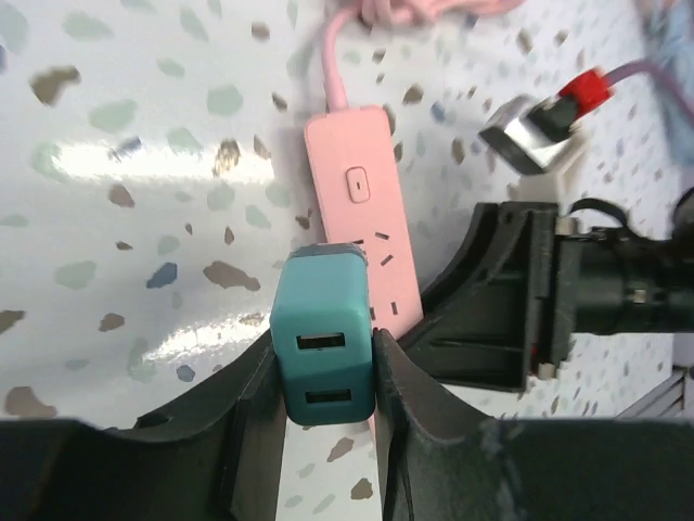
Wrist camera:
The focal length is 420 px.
Query: Which of the pink power strip or the teal USB charger plug could the wrist camera touch with a longer straight move?
A) the teal USB charger plug
B) the pink power strip
Result: B
Query: Turn the image a quarter turn anticlockwise: which of the pink power strip or the teal USB charger plug is then nearer the right-hand edge?
A) the pink power strip
B) the teal USB charger plug
Result: B
